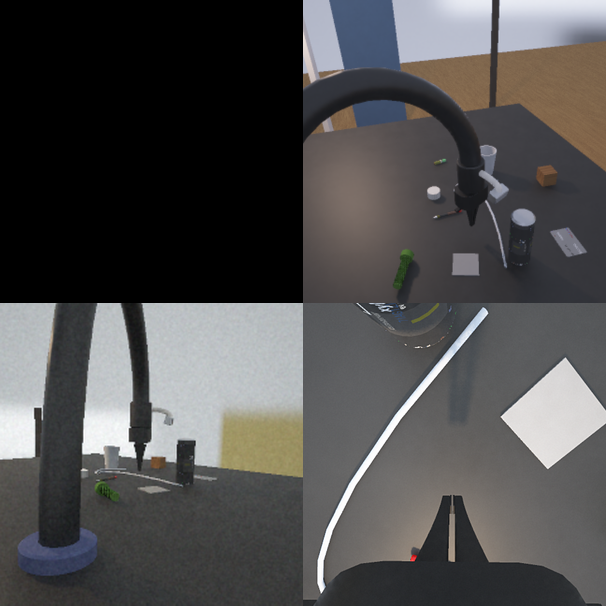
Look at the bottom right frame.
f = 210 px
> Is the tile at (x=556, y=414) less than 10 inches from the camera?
yes
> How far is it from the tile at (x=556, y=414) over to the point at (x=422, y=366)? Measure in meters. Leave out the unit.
0.110
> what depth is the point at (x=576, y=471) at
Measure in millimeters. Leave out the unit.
181
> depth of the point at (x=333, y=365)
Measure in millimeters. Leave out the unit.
158
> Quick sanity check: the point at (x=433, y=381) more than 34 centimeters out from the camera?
no
